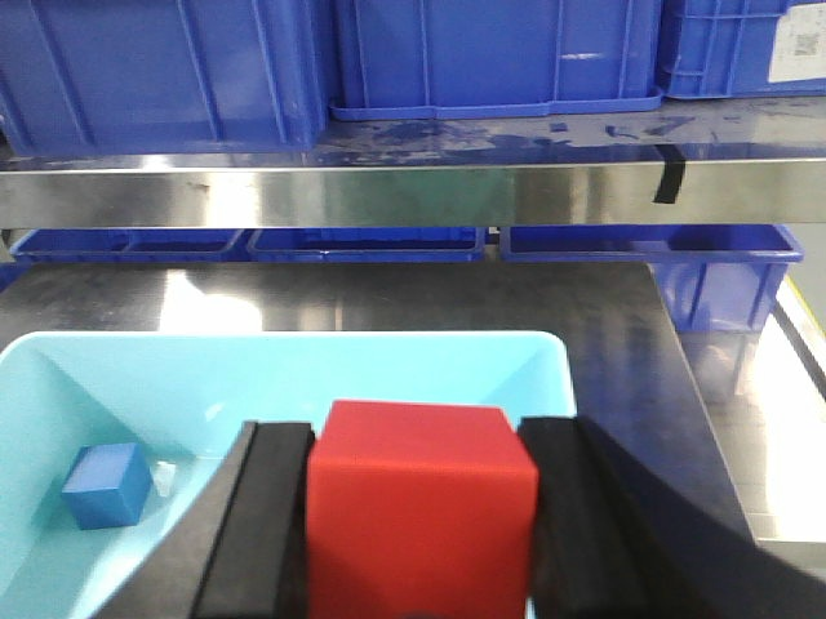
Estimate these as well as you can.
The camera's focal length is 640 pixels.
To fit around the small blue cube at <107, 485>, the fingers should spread 5.2 centimetres.
